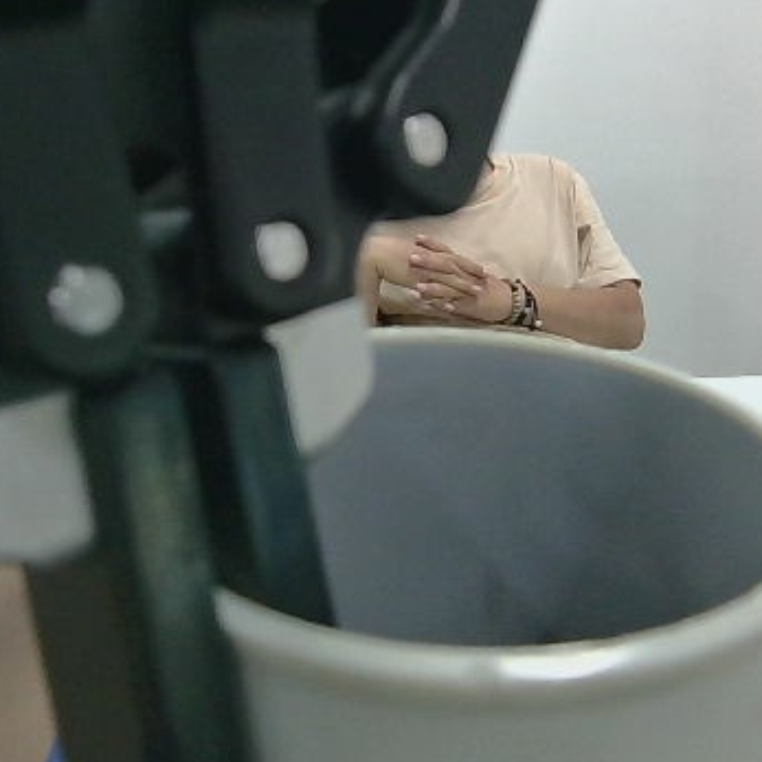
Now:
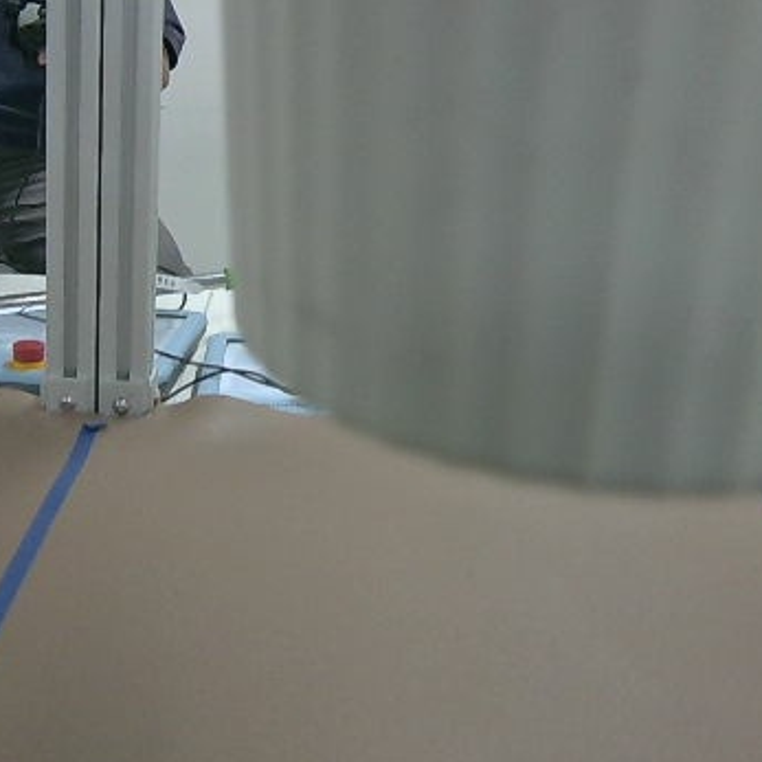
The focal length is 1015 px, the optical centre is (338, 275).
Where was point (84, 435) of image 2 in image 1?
hidden
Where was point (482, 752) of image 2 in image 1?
out of view
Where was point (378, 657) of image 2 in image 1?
out of view
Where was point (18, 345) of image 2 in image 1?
hidden
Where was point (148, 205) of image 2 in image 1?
hidden
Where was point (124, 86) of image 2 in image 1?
hidden
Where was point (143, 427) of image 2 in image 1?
hidden
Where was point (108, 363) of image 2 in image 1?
hidden
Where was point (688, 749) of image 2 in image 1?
out of view
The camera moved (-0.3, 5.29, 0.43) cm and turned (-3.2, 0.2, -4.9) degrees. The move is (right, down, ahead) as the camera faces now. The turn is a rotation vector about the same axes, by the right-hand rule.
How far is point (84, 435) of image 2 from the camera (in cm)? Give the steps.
Match in image 1: hidden, so can't triangulate
Depth by eye ~ 59.9 cm
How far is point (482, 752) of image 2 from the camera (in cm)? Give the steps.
Match in image 1: out of view, so can't triangulate
Depth by eye ~ 36.4 cm
